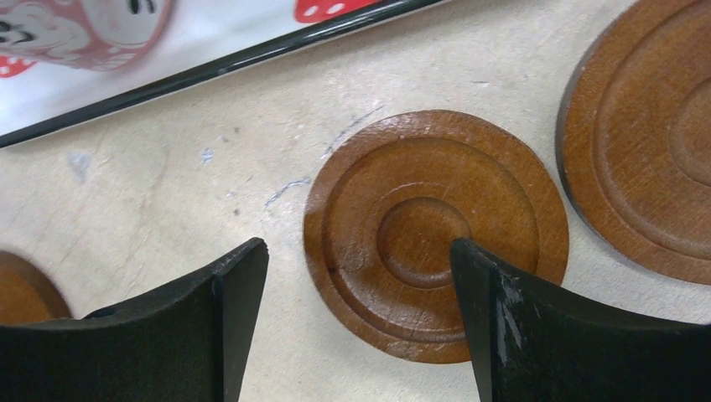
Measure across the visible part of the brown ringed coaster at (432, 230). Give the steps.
Real size ~ 10.7 cm
Edge pixels: (333, 312), (529, 149)
Size in pixels = sqrt((529 - 333)**2 + (312 - 149)**2) = 255 px
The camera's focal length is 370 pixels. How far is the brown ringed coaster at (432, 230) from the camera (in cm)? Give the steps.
Depth = focal length * real size / size in pixels = 370 * 10.7 / 255 = 15.5 cm
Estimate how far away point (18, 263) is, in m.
0.226
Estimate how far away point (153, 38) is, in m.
0.165
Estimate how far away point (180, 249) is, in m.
0.197
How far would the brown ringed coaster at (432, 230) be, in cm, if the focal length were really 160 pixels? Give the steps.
Depth = focal length * real size / size in pixels = 160 * 10.7 / 255 = 6.7 cm
